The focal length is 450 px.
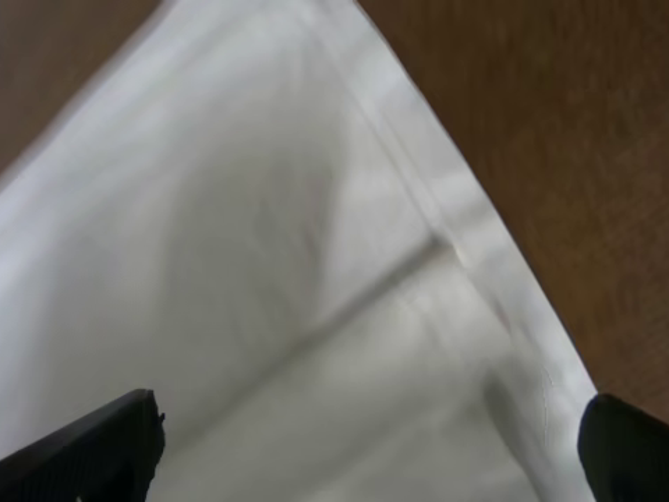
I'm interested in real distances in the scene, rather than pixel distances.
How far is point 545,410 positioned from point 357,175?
94mm

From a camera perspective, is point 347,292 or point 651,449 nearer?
point 651,449

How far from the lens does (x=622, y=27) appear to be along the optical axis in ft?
0.40

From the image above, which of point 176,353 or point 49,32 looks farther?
point 49,32

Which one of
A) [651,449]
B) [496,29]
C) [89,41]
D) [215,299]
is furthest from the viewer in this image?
[89,41]

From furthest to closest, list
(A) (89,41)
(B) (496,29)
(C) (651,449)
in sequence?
(A) (89,41) > (B) (496,29) > (C) (651,449)

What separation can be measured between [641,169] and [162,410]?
0.19m

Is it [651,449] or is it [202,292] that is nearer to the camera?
[651,449]

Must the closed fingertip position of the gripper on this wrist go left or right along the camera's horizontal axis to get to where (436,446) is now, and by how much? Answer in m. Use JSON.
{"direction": "right", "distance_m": 0.023}

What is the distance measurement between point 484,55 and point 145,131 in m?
0.16

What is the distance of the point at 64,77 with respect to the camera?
25.7 cm

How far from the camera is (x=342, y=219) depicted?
0.16 metres

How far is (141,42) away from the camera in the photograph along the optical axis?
228mm

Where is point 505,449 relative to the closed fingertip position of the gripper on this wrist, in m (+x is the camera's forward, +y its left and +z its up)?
(0.028, -0.040, -0.021)

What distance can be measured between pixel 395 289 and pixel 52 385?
0.18 m

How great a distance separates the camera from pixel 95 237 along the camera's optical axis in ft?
0.74

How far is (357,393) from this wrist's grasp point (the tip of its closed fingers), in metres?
0.05

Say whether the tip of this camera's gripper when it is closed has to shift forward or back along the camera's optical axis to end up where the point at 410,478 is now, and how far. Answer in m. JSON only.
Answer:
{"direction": "forward", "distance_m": 0.041}

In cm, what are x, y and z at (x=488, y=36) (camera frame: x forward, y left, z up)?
(14.0, -4.9, 6.9)

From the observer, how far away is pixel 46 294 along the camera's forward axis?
240 mm

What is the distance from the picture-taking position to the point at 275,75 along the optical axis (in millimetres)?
183

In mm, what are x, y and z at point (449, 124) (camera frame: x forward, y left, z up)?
(143, -37, 41)

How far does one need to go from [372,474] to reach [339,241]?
0.08 m

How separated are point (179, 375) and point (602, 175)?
0.17 metres

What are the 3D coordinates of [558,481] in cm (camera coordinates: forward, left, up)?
(11.5, -6.0, -6.2)

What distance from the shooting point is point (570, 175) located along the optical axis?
0.405 feet

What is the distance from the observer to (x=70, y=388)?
221mm
